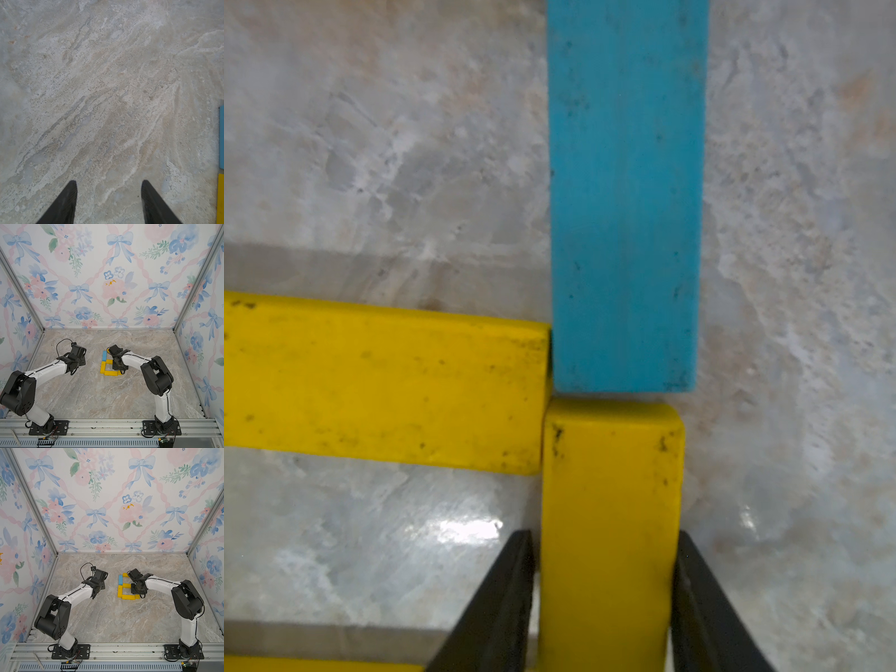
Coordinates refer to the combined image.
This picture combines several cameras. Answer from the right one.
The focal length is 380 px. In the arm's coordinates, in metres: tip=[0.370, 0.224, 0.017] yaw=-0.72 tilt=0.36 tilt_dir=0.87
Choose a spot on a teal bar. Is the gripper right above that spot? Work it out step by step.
Teal bar: at (627, 192)
Where the gripper would land: (606, 552)
Error right in the image ≈ 0.003 m
Error up in the image ≈ 0.078 m
Image right, in the arm's axes = (cos(yaw), sin(yaw)) = (cos(-0.72), sin(-0.72)) = (0.752, -0.659)
Image up, in the arm's axes = (-sin(yaw), cos(yaw)) = (0.659, 0.752)
Move = error right × image right + error up × image up = 0.003 × (0.752, -0.659) + 0.078 × (0.659, 0.752) = (0.054, 0.057) m
New position = tip + move = (0.370, 0.224) + (0.054, 0.057) = (0.424, 0.281) m
Distance to move = √(0.054² + 0.057²) = 0.079 m
Lined up (within 0.02 m)? 0.079 ≥ 0.02, so no
